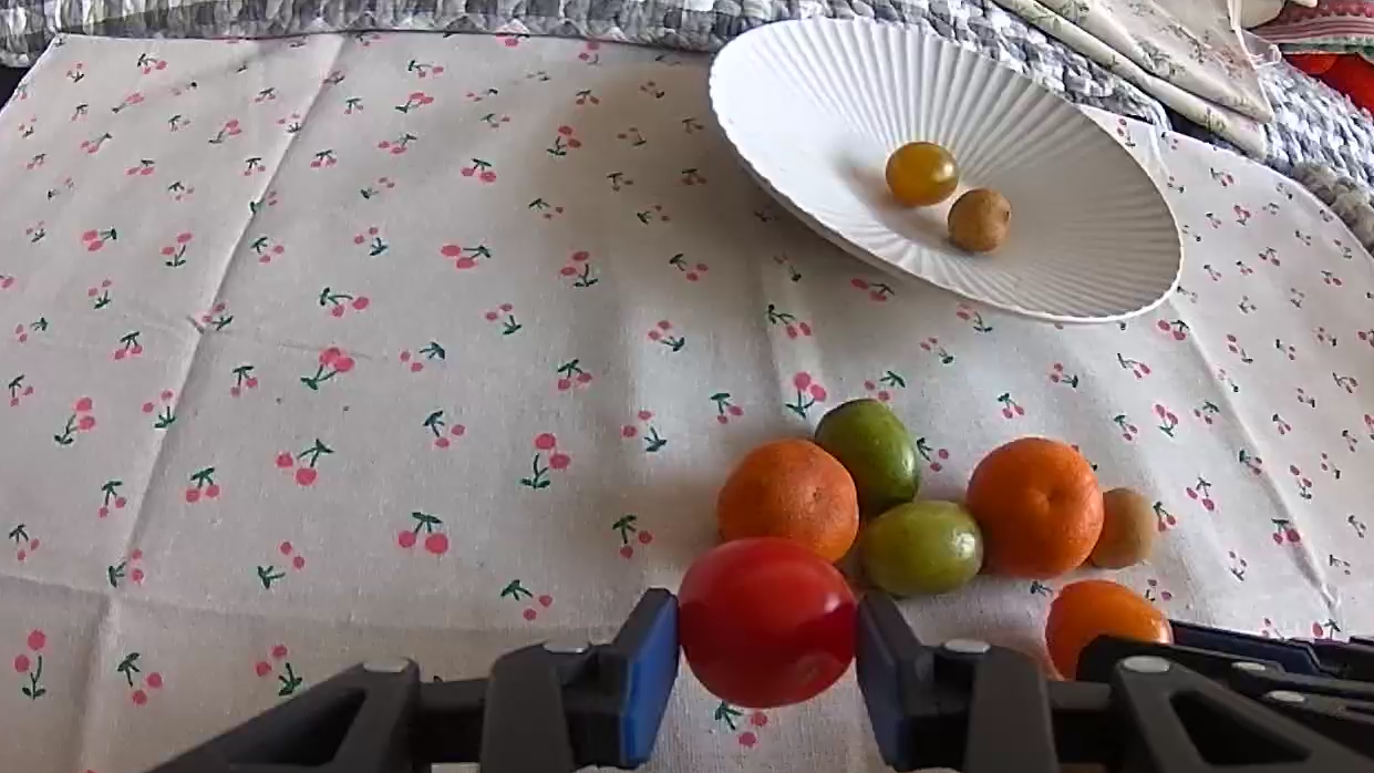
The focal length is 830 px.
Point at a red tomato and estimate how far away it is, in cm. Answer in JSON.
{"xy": [764, 608], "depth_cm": 14.3}
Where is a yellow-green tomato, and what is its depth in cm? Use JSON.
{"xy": [923, 548], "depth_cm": 21.7}
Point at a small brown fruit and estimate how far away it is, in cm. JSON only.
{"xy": [979, 218], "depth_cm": 32.5}
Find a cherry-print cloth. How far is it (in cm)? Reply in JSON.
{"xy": [302, 358], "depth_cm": 23.0}
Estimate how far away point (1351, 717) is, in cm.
11.4
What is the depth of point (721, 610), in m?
0.144
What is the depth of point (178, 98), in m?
0.294
